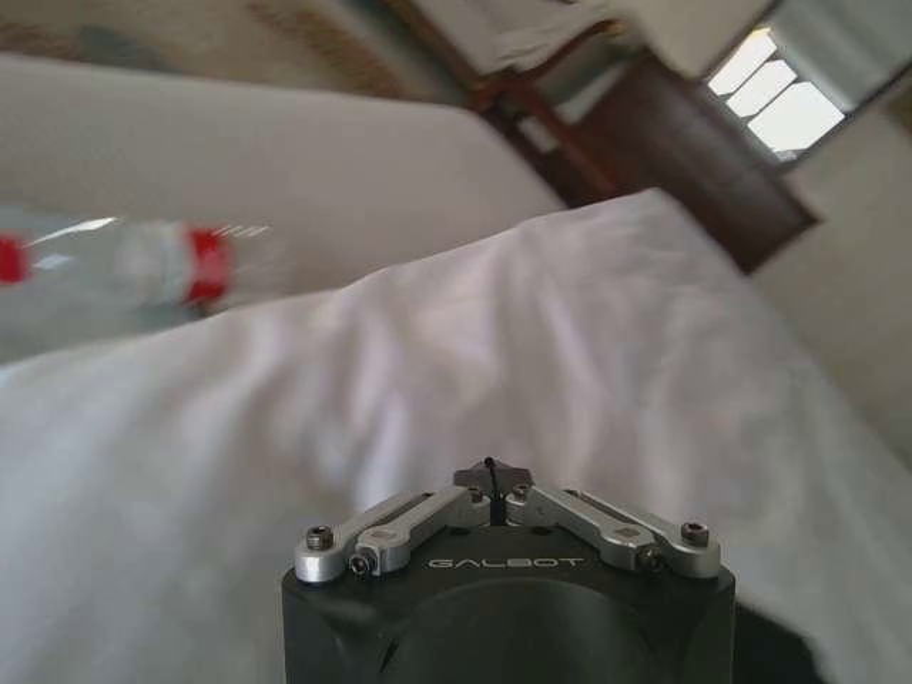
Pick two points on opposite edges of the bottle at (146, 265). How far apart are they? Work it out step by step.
Real span ≈ 6.0 cm
Edges: (146, 223), (146, 304)
Span in pixels = 304 − 223 = 81 px
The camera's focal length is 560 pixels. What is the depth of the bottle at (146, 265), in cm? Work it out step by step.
Depth = focal length × real span ÷ span in pixels = 560 × 6.0 ÷ 81 = 41.5 cm
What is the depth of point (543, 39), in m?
2.624
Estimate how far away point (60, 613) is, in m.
0.139
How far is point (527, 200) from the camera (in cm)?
129.4
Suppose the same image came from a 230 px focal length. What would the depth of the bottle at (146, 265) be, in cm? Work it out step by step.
Depth = focal length × real span ÷ span in pixels = 230 × 6.0 ÷ 81 = 17.0 cm
